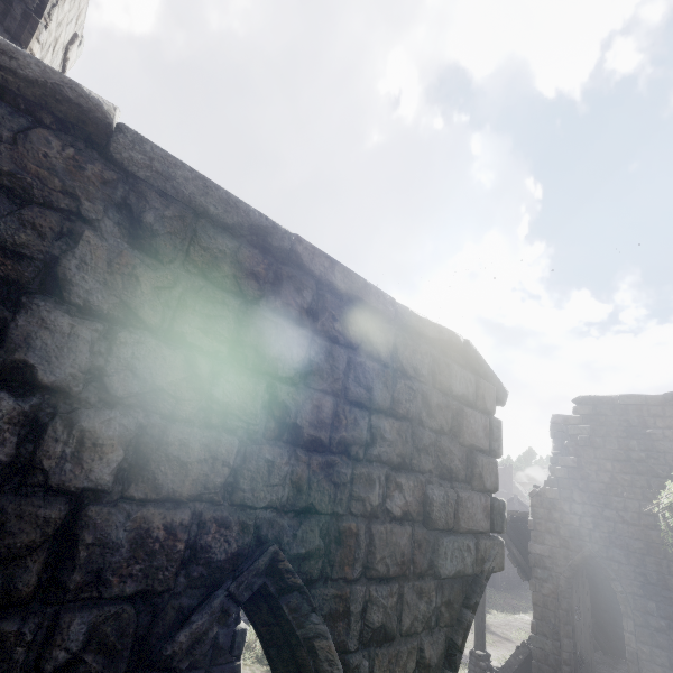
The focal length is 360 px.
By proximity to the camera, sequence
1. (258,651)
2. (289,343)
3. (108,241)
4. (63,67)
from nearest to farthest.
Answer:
(108,241), (289,343), (63,67), (258,651)

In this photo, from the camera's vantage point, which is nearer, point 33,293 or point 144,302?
point 33,293

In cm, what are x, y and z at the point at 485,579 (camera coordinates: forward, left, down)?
(373, -153, 250)

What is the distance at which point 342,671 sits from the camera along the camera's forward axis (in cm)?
234

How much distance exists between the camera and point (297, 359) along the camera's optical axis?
8.51ft

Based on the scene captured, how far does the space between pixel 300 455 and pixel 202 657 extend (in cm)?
438

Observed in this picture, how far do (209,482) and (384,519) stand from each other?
156 cm

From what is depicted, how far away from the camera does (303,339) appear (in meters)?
2.66

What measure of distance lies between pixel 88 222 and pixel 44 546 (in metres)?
1.51

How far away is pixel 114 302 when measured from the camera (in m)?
1.86

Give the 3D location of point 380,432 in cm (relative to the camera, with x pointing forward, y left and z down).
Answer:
(306, -38, 81)

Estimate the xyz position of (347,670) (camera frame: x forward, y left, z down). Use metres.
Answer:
(2.47, -0.07, 2.27)

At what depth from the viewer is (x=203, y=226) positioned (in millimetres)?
2258

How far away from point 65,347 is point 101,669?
1.45m

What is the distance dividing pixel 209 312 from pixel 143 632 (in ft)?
5.37

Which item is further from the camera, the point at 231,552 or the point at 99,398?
the point at 231,552

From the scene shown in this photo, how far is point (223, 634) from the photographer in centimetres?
499

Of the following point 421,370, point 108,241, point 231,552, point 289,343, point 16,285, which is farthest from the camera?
point 421,370

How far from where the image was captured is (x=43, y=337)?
164cm

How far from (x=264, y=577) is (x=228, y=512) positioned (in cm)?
46

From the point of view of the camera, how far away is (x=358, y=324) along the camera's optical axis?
3.08 metres

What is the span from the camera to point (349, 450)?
2791mm

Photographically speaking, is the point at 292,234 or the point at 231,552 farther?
the point at 292,234
